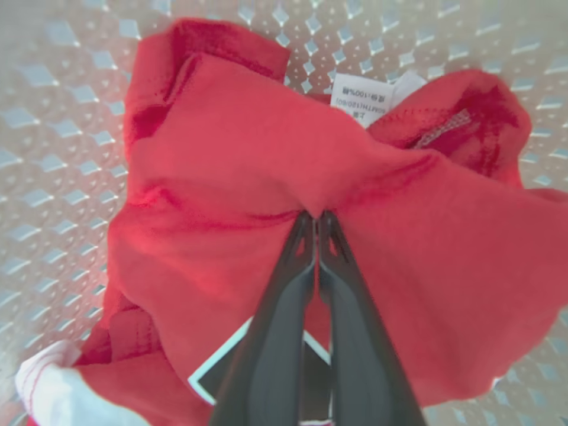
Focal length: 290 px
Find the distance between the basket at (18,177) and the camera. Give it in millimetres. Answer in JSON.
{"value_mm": 92}

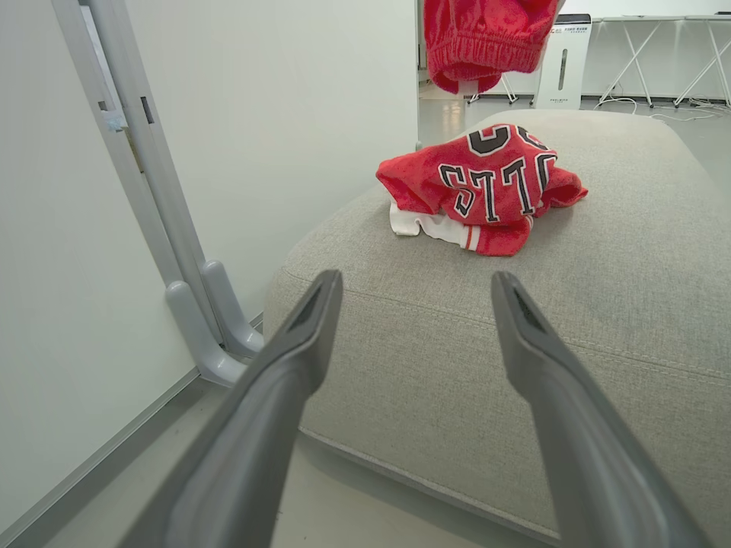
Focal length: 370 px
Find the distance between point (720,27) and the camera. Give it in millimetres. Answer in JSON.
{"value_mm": 1991}

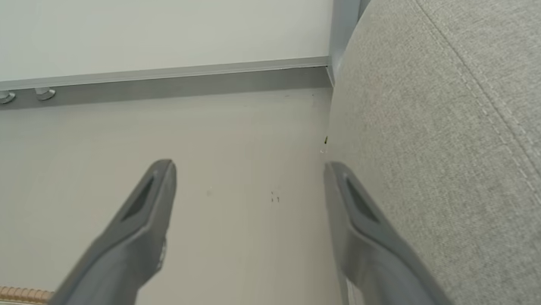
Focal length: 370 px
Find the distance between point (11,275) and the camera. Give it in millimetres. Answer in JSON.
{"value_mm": 453}

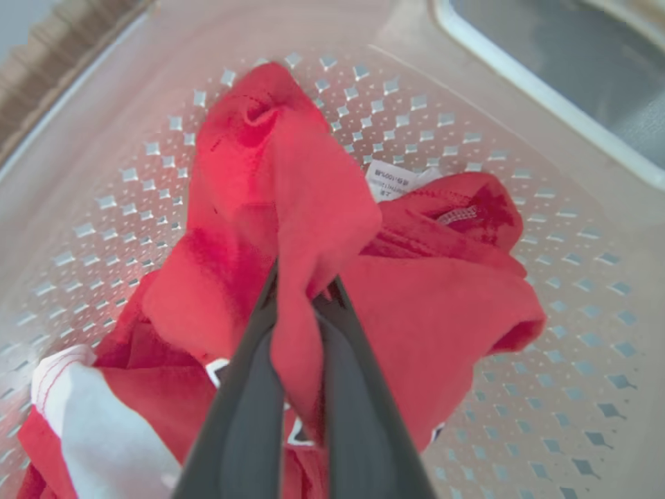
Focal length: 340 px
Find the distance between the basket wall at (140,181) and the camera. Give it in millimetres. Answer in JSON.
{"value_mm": 125}

